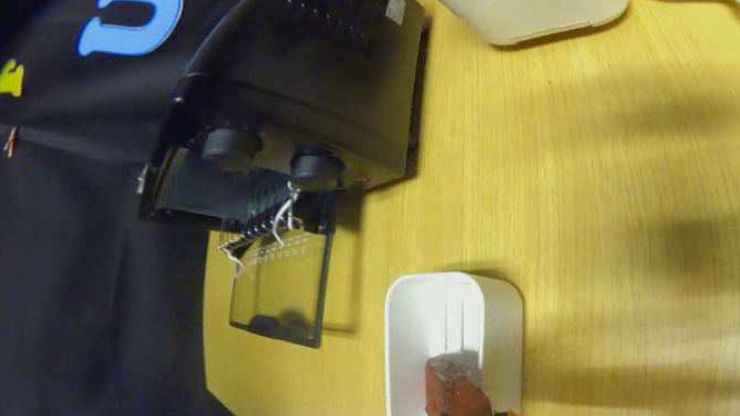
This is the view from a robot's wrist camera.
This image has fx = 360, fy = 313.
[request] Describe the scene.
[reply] A black toaster oven with its door open sits on a light wooden surface, seen from a tilted view. Nearby is a white container with a reddish-brown item in it, and part of another white object shows at the top. Behind the table is dark fabric with colourful letter-like shapes on it.
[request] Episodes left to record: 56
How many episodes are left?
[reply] 56 episodes
[request] Could you figure out which of the wooden bench @ (694, 246) and the white oblong tray @ (416, 324) is farther away? Use a full sentence.
[reply] Of the wooden bench @ (694, 246) and the white oblong tray @ (416, 324), the camera is farther from the white oblong tray.
[request] Estimate the real-world distance between the white oblong tray @ (416, 324) and the black toaster oven @ (316, 79). Use a full sentence.
[reply] Measured point to point, the white oblong tray @ (416, 324) and the black toaster oven @ (316, 79) are 203 mm apart.
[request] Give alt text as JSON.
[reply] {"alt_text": "A black toaster oven with its glass door open on a wooden table, near a white container holding a reddish-brown item"}
[request] I need to know which is nearer the camera, the spot at (418, 105) or the spot at (672, 375). Use a full sentence.
[reply] When the spot at (418, 105) and the spot at (672, 375) are compared by distance to the camera, the closer is the spot at (672, 375).
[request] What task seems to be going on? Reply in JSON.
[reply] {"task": "moving an item between a container and a small oven"}
[request] camera to the black toaster oven @ (316, 79) longer than camera to the spot at (311, 258)? Write 1 for yes and 0 for no.
[reply] 0
